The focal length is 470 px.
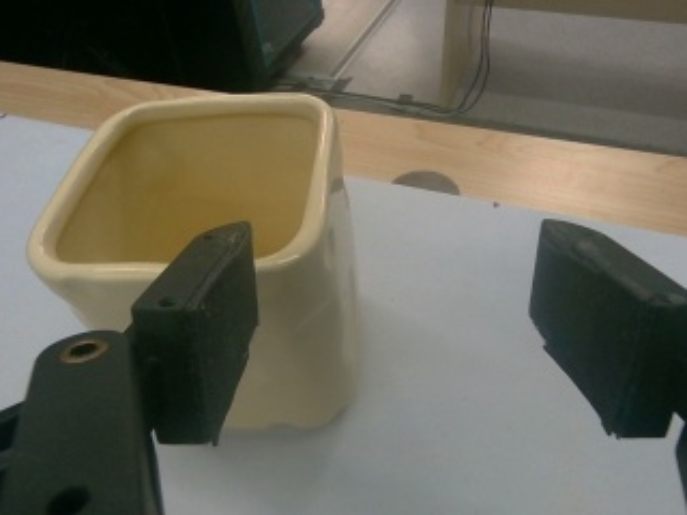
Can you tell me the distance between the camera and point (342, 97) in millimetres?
1626

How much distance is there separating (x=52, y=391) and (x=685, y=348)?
0.090m

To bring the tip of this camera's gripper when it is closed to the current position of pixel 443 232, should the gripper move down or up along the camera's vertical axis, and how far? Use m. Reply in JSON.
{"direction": "up", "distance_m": 0.020}

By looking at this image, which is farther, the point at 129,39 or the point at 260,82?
the point at 260,82

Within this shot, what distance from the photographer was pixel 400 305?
0.235 m

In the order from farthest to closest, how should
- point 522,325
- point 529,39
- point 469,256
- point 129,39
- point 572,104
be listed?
point 529,39 > point 572,104 > point 129,39 > point 469,256 > point 522,325

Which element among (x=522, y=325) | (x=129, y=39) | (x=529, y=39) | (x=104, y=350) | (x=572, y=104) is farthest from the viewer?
(x=529, y=39)

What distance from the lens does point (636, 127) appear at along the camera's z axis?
137.5 cm

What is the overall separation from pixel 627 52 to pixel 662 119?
0.440 m

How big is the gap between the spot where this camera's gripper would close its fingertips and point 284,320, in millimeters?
35

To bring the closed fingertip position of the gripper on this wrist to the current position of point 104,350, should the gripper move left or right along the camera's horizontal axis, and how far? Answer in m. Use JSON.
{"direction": "left", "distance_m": 0.048}

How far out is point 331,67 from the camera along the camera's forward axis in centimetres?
177.4

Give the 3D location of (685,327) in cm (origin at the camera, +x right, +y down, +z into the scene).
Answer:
(5.2, 1.1, 6.8)

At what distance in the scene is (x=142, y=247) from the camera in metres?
0.180

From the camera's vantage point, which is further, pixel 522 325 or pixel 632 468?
pixel 522 325

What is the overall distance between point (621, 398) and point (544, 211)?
0.794 feet

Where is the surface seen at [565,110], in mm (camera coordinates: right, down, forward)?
(714, -473, 1466)

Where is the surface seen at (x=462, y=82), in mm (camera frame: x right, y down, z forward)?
(419, -614, 1619)

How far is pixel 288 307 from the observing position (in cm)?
12.8

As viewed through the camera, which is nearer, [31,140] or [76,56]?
[31,140]

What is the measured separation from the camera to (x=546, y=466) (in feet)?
0.585

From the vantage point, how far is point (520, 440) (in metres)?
0.186

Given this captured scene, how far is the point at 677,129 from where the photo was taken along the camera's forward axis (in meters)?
1.354

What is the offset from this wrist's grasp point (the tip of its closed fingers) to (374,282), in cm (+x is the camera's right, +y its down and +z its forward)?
(0.3, 0.7, 13.4)

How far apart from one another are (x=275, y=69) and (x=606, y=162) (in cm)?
156.0

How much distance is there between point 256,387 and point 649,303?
126 millimetres

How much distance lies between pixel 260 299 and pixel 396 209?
172 mm
